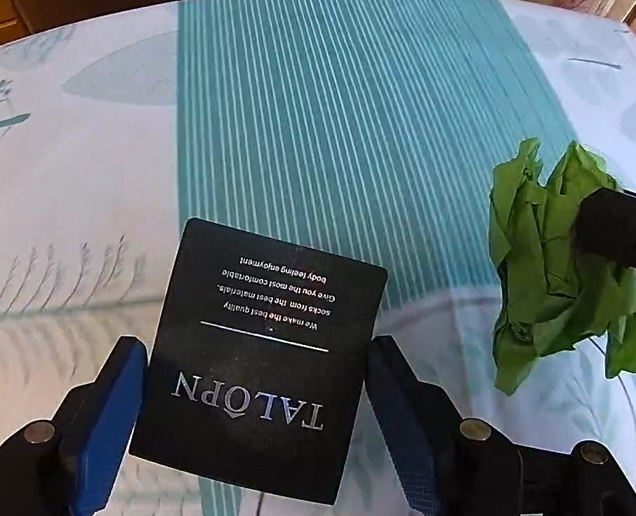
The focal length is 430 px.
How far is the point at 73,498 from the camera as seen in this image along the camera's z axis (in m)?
0.059

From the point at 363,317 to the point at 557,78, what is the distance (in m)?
0.239

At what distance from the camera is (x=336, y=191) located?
0.197 m

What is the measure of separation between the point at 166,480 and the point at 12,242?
0.134 metres

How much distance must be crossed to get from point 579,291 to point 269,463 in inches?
4.30

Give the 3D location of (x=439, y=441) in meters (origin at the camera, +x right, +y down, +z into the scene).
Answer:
(0.025, 0.037, 0.080)

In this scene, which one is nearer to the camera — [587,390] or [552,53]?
[587,390]

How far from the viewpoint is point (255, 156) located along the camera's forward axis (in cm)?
19.9

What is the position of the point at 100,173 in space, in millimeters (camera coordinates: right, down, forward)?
(-106, -41, 189)

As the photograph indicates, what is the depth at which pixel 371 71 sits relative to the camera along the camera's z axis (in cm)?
22.6

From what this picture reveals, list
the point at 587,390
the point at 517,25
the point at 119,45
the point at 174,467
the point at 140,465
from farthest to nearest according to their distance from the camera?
the point at 517,25, the point at 119,45, the point at 587,390, the point at 140,465, the point at 174,467

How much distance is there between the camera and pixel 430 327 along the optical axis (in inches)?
7.05

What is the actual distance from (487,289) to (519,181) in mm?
70

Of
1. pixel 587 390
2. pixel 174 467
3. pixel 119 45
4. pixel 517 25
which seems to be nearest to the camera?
pixel 174 467

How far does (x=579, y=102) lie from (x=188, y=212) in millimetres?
258

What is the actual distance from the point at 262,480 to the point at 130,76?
21.5 centimetres

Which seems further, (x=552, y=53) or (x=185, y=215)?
(x=552, y=53)

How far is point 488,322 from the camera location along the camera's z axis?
18.2 centimetres

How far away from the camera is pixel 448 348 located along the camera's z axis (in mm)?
177

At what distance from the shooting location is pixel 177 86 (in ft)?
0.692

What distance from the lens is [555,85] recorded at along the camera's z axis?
0.243 m

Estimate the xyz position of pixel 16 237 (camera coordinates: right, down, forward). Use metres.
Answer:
(-0.146, -0.009, 0.173)

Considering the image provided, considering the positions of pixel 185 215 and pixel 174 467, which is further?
pixel 185 215
